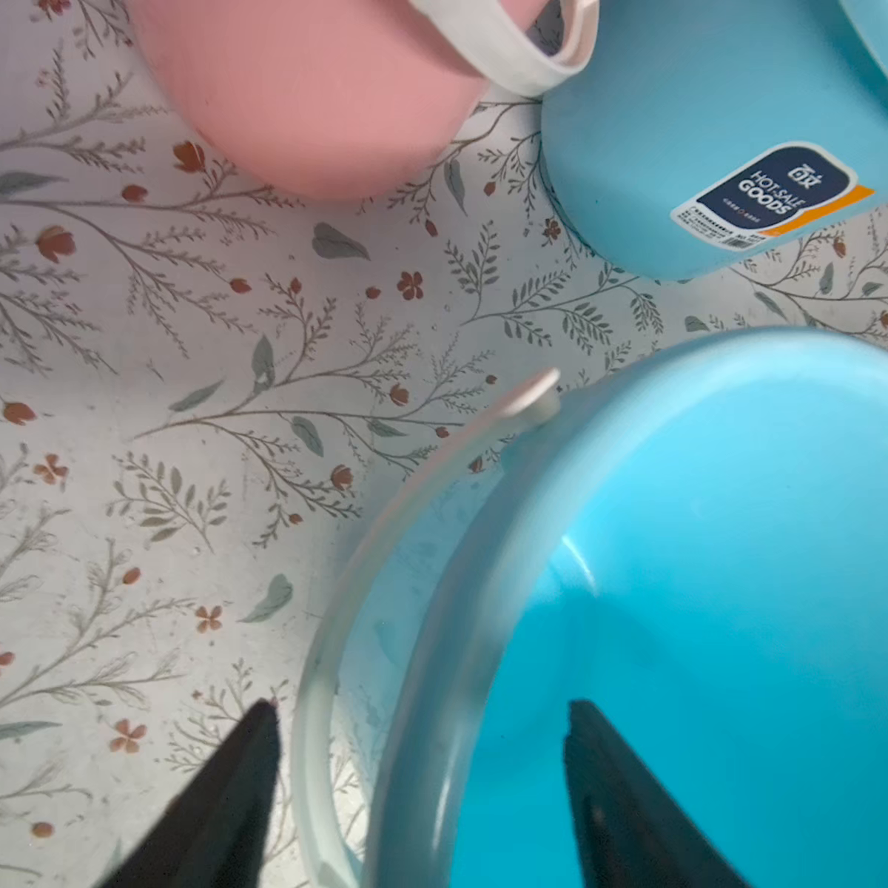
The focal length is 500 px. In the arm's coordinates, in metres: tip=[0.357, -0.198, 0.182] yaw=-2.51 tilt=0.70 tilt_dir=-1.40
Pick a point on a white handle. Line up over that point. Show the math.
White handle: at (533, 78)
Going straight down, the gripper lands at: (418, 725)
Error right in the picture ≈ 0.046 m
Error up in the picture ≈ 0.162 m
Picture right, in the arm's axes = (cos(yaw), sin(yaw)) = (cos(-2.51), sin(-2.51)) = (-0.807, -0.590)
Picture up, in the arm's axes = (-sin(yaw), cos(yaw)) = (0.590, -0.807)
Move = error right * picture right + error up * picture up = 0.046 * (-0.807, -0.590) + 0.162 * (0.590, -0.807) = (0.058, -0.158) m
Goal = tip + move = (0.357, -0.198) + (0.058, -0.158) = (0.415, -0.356) m
Length of the move = sqrt(0.058^2 + (-0.158)^2) = 0.168 m
Already lined up (within 0.02 m)? 0.168 >= 0.02, so no
